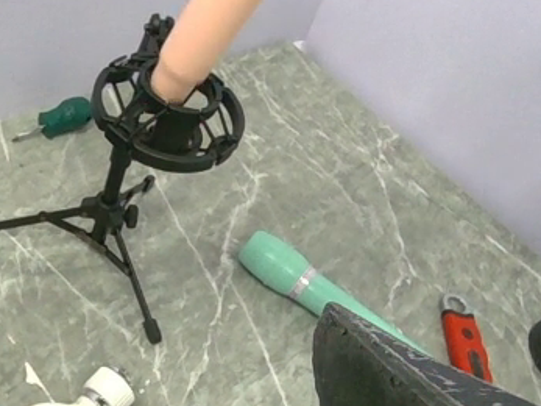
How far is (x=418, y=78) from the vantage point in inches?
37.27

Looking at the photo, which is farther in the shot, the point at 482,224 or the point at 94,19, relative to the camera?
the point at 482,224

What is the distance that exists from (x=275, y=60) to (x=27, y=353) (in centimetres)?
58.6

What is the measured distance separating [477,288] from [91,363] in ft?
1.469

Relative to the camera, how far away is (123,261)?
61.2 cm

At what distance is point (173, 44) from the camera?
36.9cm

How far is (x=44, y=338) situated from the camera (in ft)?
1.780

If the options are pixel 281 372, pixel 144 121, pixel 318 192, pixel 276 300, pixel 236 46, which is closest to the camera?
pixel 144 121

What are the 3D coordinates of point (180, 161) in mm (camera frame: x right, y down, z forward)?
(-53, -24, 390)

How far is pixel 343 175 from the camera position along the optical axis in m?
0.844

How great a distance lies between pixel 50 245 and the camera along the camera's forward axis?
1.996ft

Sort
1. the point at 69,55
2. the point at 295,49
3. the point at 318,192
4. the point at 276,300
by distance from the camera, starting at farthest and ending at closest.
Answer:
the point at 295,49
the point at 318,192
the point at 69,55
the point at 276,300

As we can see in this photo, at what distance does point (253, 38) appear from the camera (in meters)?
0.954

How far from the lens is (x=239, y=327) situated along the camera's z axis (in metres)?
0.629

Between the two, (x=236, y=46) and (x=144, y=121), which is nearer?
(x=144, y=121)

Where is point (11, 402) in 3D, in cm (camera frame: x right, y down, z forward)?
(-20.1, 15.5, 49.3)

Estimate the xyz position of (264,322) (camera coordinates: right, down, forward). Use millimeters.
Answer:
(-8, 113, 644)

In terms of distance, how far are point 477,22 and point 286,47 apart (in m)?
0.259

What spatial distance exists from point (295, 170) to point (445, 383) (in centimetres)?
71.7

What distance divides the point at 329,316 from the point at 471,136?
2.693ft

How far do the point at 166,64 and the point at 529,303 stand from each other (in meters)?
0.577

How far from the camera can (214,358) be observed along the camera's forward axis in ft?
1.954

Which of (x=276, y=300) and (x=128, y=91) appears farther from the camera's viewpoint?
(x=276, y=300)
